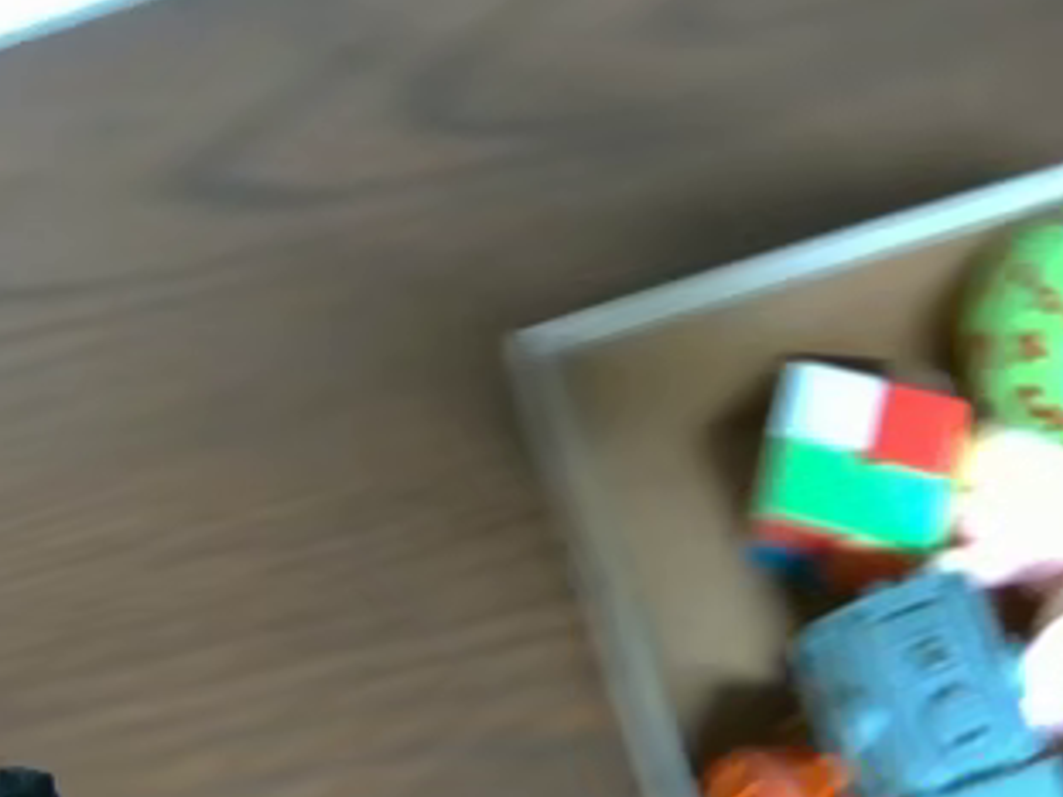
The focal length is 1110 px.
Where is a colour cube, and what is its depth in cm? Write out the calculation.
Position in the image: (852, 518)
Opposite edges: (839, 582), (877, 377)
Size in the image = sqrt((877 - 839)^2 + (582 - 377)^2) = 208 px
True size: about 6.2 cm
Depth = focal length * true size / size in the image = 1110 * 6.2 / 208 = 33.1 cm
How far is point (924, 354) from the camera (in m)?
0.342
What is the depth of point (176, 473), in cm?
38.6
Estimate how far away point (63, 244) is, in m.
0.422
